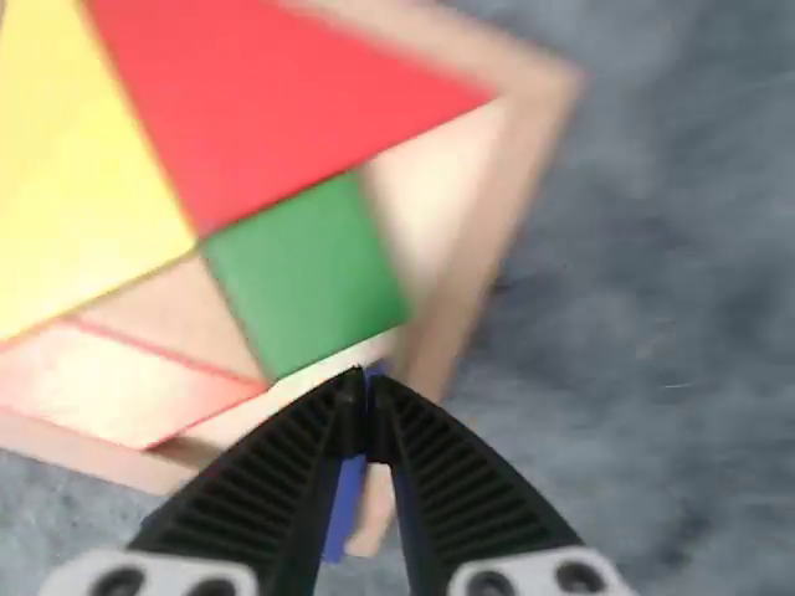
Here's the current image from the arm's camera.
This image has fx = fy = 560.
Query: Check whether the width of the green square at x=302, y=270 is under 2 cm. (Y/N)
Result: N.
